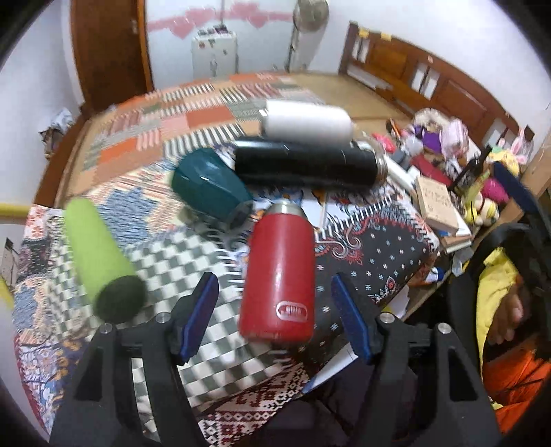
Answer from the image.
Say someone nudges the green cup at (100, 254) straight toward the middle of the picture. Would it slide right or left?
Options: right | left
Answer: right
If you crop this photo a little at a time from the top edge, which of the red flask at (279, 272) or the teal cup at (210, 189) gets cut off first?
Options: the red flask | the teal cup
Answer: the teal cup
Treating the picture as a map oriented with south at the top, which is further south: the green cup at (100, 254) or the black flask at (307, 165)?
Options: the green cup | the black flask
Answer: the black flask
